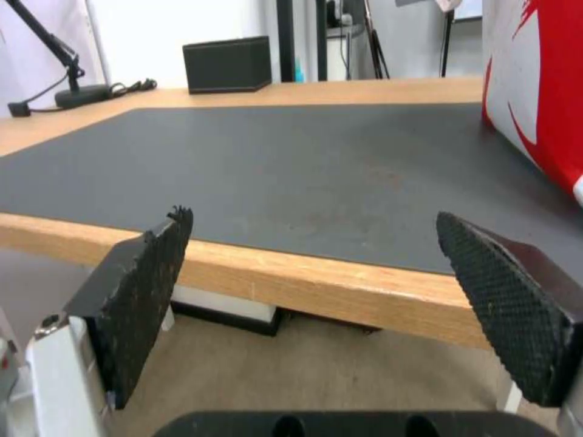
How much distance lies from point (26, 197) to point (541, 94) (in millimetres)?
534

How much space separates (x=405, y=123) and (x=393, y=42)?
8.672 ft

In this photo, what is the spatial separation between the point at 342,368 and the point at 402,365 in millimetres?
215

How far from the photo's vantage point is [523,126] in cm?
25.7

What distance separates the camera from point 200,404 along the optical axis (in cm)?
103.2

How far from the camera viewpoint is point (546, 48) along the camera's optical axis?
0.220 metres

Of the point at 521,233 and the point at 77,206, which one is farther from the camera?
the point at 77,206

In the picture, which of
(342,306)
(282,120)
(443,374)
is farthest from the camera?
(443,374)

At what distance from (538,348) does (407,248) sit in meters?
0.152

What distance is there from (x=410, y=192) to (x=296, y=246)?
0.413 feet

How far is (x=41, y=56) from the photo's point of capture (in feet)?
3.000

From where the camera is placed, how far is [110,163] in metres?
0.421

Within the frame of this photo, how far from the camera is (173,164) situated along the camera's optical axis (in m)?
0.395

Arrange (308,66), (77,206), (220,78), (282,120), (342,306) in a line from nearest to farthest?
(342,306) < (77,206) < (282,120) < (220,78) < (308,66)

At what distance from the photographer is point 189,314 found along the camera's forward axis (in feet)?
4.457

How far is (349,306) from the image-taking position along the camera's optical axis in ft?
0.676

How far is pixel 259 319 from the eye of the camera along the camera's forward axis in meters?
1.238

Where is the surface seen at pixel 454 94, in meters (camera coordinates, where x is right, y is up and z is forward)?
(0.299, 0.171, 0.546)

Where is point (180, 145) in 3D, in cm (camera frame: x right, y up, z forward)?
(-17.3, 8.4, 45.9)

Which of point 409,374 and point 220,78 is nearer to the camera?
point 220,78

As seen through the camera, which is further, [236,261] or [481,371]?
[481,371]

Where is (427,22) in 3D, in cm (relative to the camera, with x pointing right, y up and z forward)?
(117.2, 127.7, 257.7)

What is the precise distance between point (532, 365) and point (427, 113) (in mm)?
444
